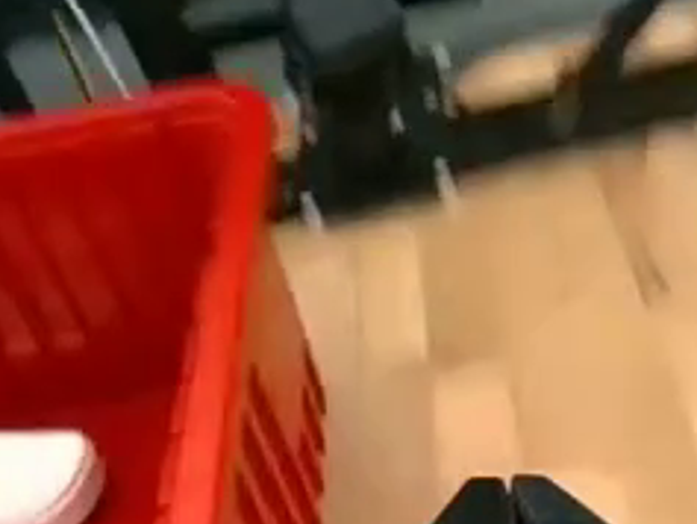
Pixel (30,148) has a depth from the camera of 54.3 cm.
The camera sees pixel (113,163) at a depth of 54.6 cm.
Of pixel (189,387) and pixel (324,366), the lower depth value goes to pixel (189,387).
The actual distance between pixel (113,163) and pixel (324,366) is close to 19.6 cm.
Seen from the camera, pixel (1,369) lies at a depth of 62.5 cm.
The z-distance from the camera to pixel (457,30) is 94.5 cm.
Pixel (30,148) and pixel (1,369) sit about 16.2 cm from each other.
